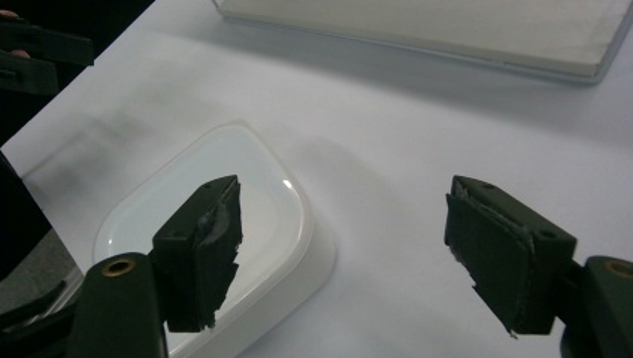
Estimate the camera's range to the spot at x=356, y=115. 10.2 in.
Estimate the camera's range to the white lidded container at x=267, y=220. 6.4 in.
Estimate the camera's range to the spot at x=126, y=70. 17.3 in.
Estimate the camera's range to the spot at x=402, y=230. 8.0 in.
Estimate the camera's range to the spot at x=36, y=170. 15.4 in.
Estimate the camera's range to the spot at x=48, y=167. 15.2 in.
